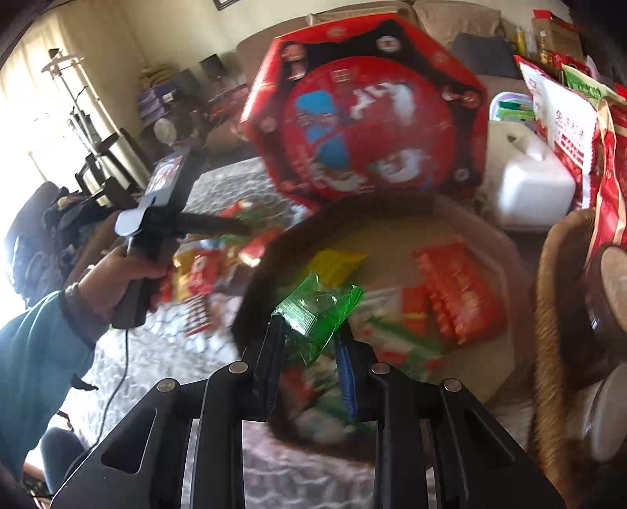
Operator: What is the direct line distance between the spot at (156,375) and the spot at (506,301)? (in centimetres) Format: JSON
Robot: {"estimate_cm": 44.1}
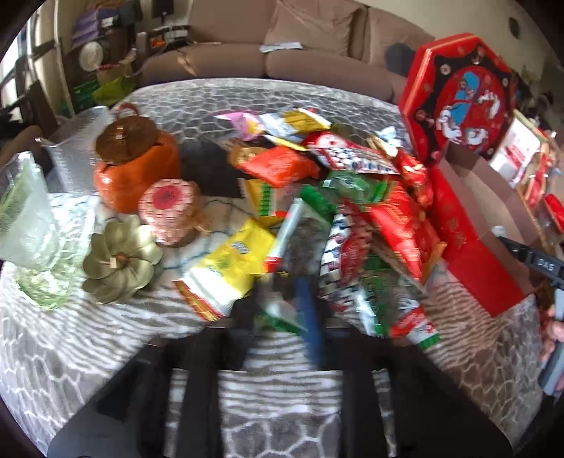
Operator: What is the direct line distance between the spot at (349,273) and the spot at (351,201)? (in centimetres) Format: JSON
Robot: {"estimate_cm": 6.5}
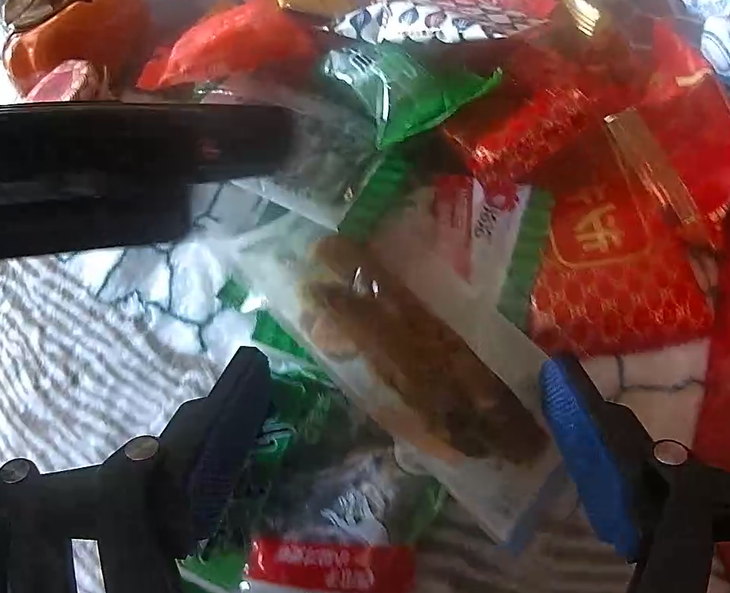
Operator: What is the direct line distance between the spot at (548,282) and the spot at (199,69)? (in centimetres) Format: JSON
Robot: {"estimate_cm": 13.3}
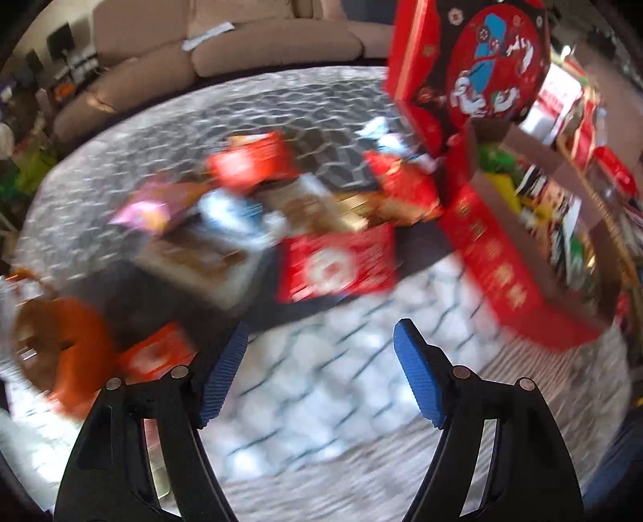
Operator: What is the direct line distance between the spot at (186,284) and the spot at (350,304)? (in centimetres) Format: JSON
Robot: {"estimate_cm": 12.4}
